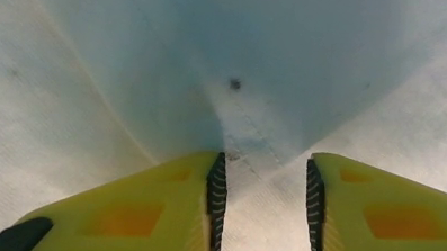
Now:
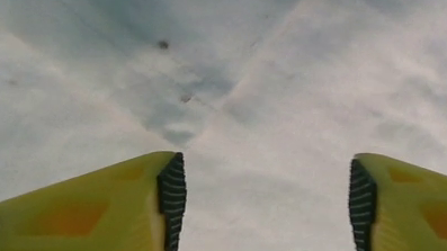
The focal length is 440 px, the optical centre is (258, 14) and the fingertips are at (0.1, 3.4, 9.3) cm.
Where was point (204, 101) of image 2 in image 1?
[253, 166]
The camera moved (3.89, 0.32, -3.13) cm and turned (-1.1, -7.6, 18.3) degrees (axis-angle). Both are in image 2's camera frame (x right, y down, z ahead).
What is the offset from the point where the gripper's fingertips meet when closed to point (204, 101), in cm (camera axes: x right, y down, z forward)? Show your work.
In image 1: (253, 166)
Lens distortion: small
Corrected for the turn = (253, 166) rotated by (1.1, 7.6, -18.3) degrees = (358, 143)
Shift in x = 358 - 204 = 154 px
Pixels from centre = 358 - 258 = 100 px
Depth = (focal length * move right - pixels from centre * move ahead) / shift = (440 * 3.89 - 100 * (-3.13)) / 154 = (1711.6 - (-313)) / 154 = 2024.6 / 154 = 13.1 cm
Right of the camera = (x - centre x) * depth / focal length = (204 - 258) * 13.1 / 440 = -1.6 cm
Down from the camera = (y - centre y) * depth / focal length = (101 - 14) * 13.1 / 440 = 2.6 cm
Offset = (right, down, depth) - fingertips = (-1.6, 2.6, 13.1) - (0.1, 3.4, 9.3) = (-1.7, -0.8, 3.8) cm
Between the fingers? no
